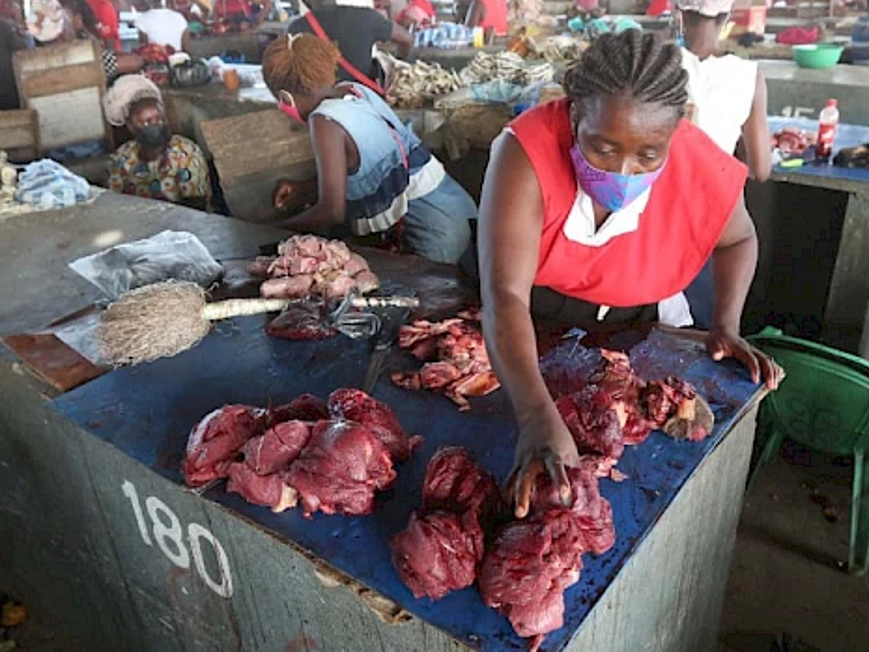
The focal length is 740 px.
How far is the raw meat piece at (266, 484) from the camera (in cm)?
155.5
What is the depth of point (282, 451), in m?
1.591
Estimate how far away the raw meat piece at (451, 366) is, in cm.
199.6
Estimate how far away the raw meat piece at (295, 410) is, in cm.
175.8
